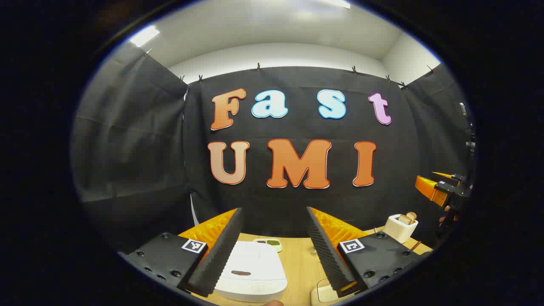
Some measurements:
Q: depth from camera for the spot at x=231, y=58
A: 0.987 m
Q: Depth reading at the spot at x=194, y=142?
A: 0.948 m
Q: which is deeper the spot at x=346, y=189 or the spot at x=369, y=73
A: The spot at x=369, y=73
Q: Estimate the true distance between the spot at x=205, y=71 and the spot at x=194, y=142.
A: 0.831 m
